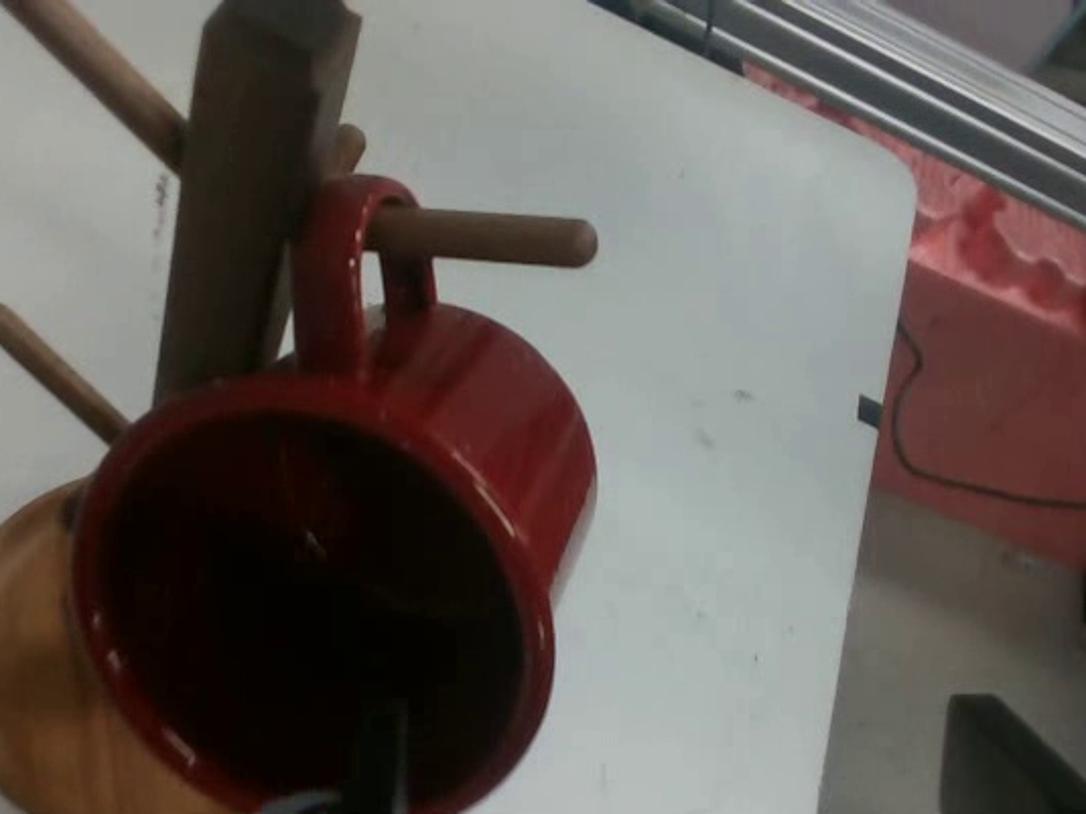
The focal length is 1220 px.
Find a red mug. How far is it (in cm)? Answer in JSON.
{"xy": [337, 532], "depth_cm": 31.4}
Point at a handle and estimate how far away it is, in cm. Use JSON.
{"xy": [348, 204], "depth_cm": 23.9}
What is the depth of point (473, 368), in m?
0.26
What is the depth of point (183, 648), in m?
0.28
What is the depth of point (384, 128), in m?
0.65
